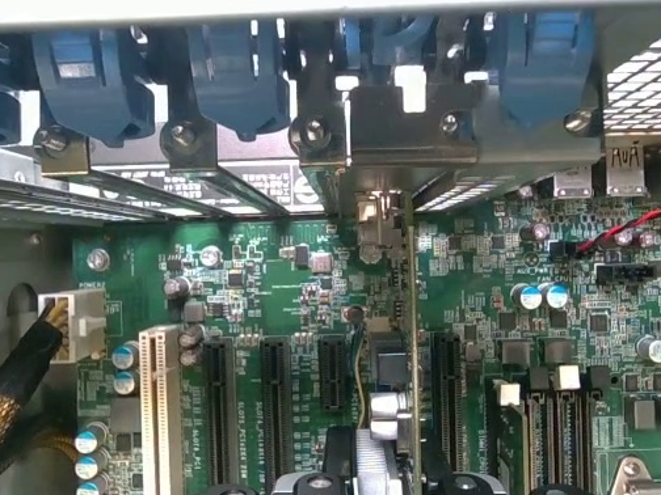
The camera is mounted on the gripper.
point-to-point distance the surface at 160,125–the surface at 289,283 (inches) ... 5
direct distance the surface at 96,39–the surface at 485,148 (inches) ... 2
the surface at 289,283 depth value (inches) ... 7
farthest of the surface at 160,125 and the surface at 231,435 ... surface at 231,435
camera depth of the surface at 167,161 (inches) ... 3
